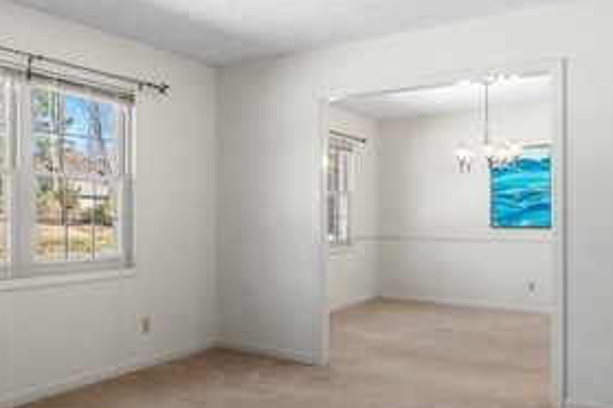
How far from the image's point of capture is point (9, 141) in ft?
12.0

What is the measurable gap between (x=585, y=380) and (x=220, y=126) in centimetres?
328

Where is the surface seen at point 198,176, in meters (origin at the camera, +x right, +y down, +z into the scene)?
(-0.95, -0.24, 5.26)

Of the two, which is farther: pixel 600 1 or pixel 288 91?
pixel 288 91

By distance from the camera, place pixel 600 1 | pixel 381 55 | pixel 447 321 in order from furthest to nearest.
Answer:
pixel 447 321 > pixel 381 55 > pixel 600 1

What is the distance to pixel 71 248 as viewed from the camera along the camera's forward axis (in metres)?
4.15

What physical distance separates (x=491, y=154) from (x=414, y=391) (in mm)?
3469

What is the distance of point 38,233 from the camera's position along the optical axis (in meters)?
3.87

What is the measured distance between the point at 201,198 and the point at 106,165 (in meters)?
1.04

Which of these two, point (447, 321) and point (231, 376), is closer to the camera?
point (231, 376)

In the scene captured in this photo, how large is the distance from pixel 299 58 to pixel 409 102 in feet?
9.65

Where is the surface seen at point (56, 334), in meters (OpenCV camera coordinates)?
(-1.66, 0.86, 3.91)

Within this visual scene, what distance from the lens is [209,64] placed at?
17.6ft

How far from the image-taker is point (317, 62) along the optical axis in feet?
16.5

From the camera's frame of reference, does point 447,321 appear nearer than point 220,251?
No

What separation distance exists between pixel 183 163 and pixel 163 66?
0.81m

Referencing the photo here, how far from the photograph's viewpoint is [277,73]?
5.20 m

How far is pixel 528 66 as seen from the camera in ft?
14.0

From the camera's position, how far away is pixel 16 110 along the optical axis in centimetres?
369

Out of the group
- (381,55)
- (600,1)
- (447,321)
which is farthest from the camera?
(447,321)

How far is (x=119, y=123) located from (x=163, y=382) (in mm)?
1930

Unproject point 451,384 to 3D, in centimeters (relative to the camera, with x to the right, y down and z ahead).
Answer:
(96, 126, 462)

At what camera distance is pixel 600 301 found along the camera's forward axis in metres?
4.06
